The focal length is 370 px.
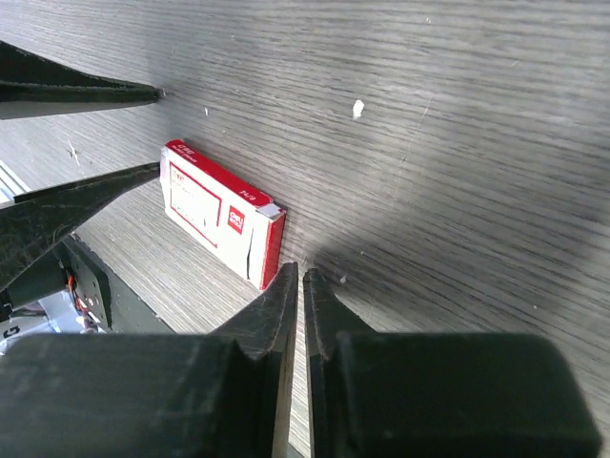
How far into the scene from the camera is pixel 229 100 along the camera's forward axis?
6.00 inches

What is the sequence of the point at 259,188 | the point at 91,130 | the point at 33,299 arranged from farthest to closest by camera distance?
the point at 33,299, the point at 91,130, the point at 259,188

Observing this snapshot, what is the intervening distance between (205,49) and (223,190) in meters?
0.058

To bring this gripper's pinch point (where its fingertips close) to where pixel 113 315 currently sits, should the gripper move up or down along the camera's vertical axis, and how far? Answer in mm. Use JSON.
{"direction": "down", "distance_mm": 69}

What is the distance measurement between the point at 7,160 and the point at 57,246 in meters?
0.208

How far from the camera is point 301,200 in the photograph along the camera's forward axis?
143 mm

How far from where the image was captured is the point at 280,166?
0.144 metres

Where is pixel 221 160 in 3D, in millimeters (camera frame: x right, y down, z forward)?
(-38, -31, 168)

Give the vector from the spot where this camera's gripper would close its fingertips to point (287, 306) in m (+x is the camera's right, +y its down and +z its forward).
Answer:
(-0.002, 0.004, -0.047)

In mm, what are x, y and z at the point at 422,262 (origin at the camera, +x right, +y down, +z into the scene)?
(36, 11, 115)

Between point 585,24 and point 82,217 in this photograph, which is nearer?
point 585,24

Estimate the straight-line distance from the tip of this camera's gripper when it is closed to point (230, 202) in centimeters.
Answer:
4.1

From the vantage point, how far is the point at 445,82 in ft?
0.309

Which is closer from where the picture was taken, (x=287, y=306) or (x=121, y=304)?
(x=287, y=306)

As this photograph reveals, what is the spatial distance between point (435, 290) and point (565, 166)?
1.97 inches

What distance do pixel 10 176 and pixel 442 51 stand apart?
0.609m

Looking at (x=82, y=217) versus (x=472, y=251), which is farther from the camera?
(x=82, y=217)

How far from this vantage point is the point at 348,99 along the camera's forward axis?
0.115 metres

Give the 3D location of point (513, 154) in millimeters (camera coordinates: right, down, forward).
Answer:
(50, -18, 89)

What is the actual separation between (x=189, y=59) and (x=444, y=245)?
0.431 feet

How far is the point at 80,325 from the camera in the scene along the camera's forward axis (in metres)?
0.481

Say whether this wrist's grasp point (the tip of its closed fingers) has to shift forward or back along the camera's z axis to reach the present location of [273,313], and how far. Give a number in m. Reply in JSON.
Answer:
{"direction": "back", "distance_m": 0.055}

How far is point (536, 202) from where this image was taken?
0.089 metres

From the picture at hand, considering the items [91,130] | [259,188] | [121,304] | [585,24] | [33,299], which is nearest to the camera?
[585,24]

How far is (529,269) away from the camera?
9.5 centimetres

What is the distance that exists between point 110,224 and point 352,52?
0.854 feet

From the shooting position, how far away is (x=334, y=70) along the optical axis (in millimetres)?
115
